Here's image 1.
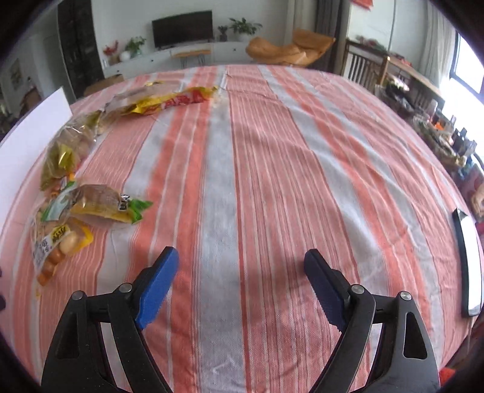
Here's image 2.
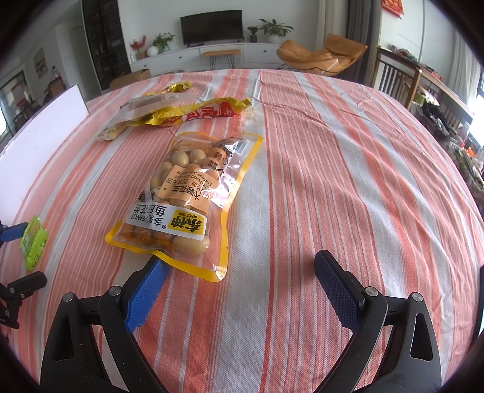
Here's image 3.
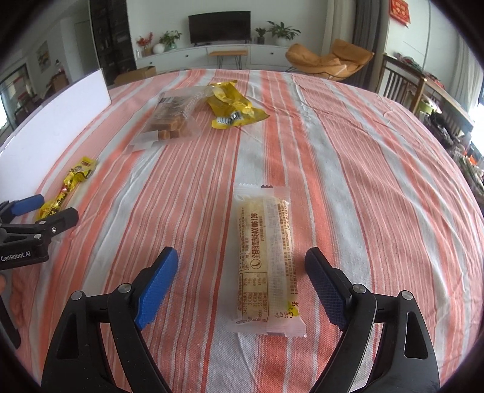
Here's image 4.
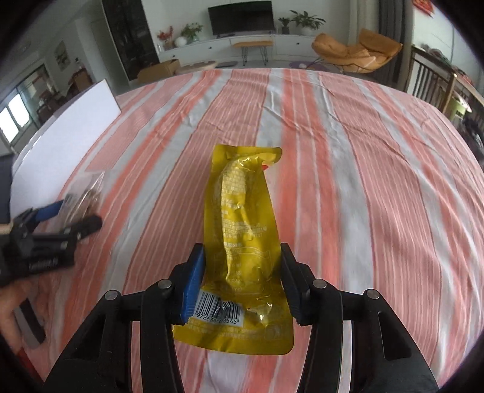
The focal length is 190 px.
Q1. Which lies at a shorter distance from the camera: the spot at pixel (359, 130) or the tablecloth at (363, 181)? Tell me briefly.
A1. The tablecloth at (363, 181), it seems.

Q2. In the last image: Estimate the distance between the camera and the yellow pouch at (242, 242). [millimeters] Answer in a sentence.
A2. The camera is 110 mm from the yellow pouch at (242, 242).

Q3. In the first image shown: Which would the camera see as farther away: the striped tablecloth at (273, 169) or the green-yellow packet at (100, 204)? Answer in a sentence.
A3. The striped tablecloth is farther.

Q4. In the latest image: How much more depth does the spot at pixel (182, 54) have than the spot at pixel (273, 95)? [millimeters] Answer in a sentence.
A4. It's 1729 mm deeper.

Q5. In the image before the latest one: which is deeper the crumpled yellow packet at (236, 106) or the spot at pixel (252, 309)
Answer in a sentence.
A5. The more distant is the crumpled yellow packet at (236, 106).

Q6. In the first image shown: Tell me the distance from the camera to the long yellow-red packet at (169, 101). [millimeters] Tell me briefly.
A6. 237 mm.

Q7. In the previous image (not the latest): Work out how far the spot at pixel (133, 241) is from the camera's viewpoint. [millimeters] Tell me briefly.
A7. Around 123 mm.

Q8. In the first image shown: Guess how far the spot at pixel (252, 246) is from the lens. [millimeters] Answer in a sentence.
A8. I'd estimate 123 mm.

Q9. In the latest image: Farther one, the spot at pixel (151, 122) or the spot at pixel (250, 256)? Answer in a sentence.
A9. The spot at pixel (151, 122) sits farther back.

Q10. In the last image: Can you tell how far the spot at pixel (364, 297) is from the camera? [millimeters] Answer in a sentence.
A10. That's 61 mm.

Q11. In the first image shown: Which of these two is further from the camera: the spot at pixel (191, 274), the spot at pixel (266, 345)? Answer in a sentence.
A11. The spot at pixel (191, 274) is the more distant one.

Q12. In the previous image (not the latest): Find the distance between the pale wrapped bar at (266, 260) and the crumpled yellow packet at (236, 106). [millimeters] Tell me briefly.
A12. 179 mm or so.

